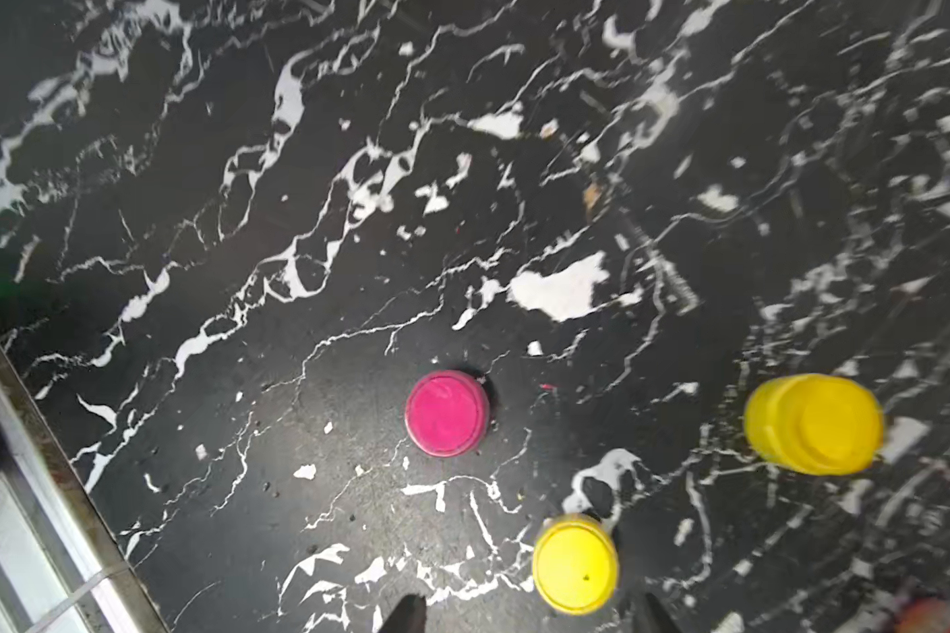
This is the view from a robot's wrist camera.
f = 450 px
[INFO] measured depth of the magenta lid: 180 millimeters
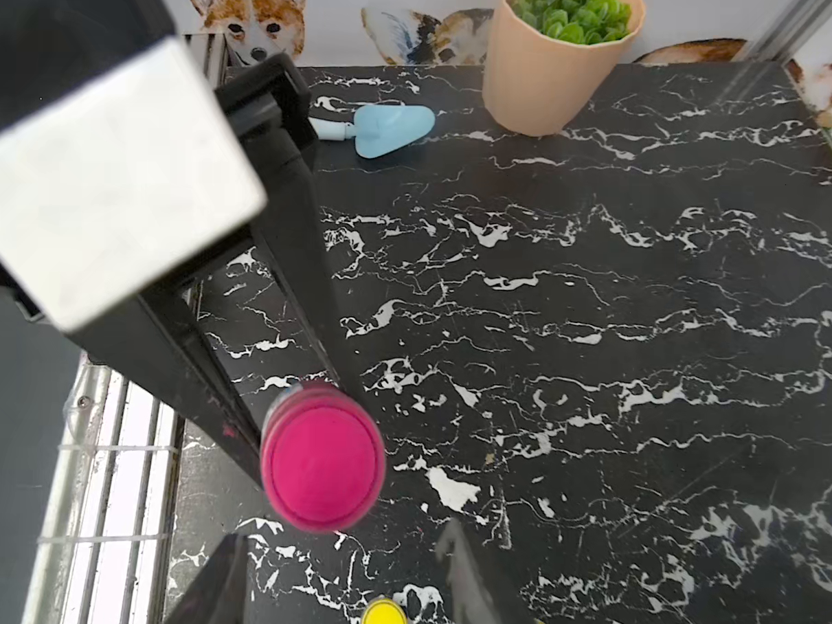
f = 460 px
[INFO] measured depth of the pink lid at <324, 455>: 119 millimeters
